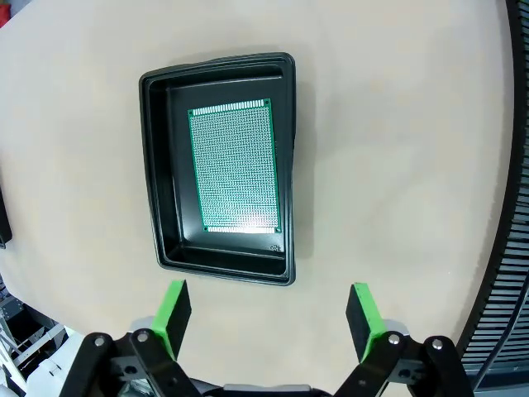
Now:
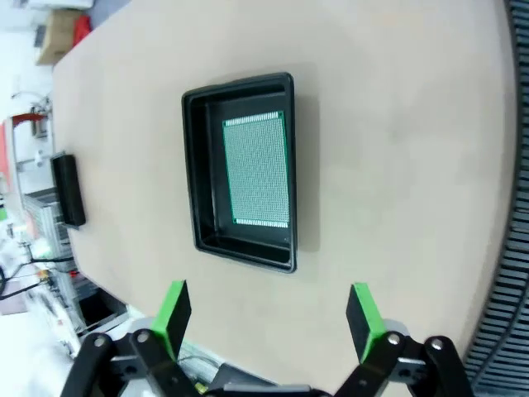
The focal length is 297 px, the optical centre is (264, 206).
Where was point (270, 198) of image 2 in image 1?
[255, 200]
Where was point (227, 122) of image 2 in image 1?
[195, 111]
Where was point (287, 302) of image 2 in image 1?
[272, 314]
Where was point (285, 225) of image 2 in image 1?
[275, 231]
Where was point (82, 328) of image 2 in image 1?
[14, 348]
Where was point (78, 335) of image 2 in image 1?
[13, 356]
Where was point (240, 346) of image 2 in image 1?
[215, 365]
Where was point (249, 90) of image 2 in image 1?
[231, 72]
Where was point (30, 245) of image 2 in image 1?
out of view
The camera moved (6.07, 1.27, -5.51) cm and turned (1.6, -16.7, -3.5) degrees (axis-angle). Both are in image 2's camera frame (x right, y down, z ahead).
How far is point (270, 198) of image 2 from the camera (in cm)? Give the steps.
In image 1: (255, 200)
Lens distortion: small
Corrected for the turn = (255, 200) rotated by (-1.6, 16.7, 3.5) degrees = (343, 210)
Disparity in x = 343 - 270 = 73 px
Pixels from centre = 343 - 264 = 79 px
Depth = (focal length * move right - pixels from centre * move ahead) / disparity = (297 * 6.07 - 79 * (-5.51)) / 73 = (1802.79 - (-435.29)) / 73 = 2238.08 / 73 = 30.7 cm
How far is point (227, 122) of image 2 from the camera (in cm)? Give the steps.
In image 1: (195, 111)
Lens distortion: small
Corrected for the turn = (195, 111) rotated by (-1.6, 16.7, 3.5) degrees = (288, 121)
Disparity in x = 288 - 227 = 61 px
Pixels from centre = 288 - 264 = 24 px
Depth = (focal length * move right - pixels from centre * move ahead) / disparity = (297 * 6.07 - 24 * (-5.51)) / 61 = (1802.79 - (-132.24)) / 61 = 1935.03 / 61 = 31.7 cm
